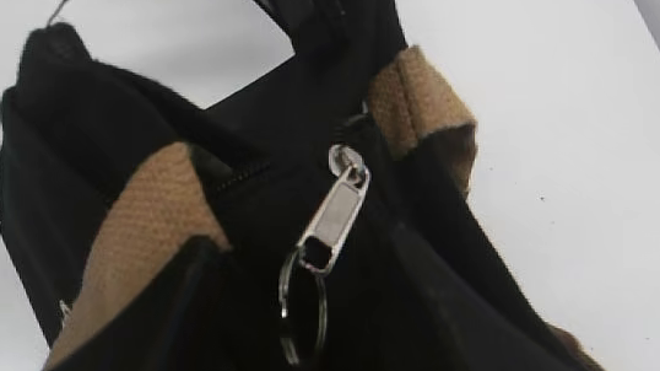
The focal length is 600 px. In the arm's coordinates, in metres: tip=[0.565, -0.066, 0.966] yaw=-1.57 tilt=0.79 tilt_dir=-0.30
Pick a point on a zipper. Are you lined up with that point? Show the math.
Zipper: pixel (334, 210)
Spot straight below the gripper: (297, 287)
Offset right in the picture ≈ 0.008 m
Offset up in the picture ≈ 0.017 m
Picture right, in the arm's axes = (cos(yaw), sin(yaw)) = (cos(-1.57), sin(-1.57)) = (0.001, -1.000)
Picture up, in the arm's axes = (-sin(yaw), cos(yaw)) = (1.000, 0.001)
Move = offset right × picture right + offset up × picture up = 0.008 × (0.001, -1.000) + 0.017 × (1.000, 0.001) = (0.017, -0.008) m
New position = tip + move = (0.565, -0.066) + (0.017, -0.008) = (0.582, -0.074) m
Length of the move = √(0.017² + (-0.008)²) = 0.019 m
Lined up (within 0.02 m)? 0.019 < 0.02, so yes
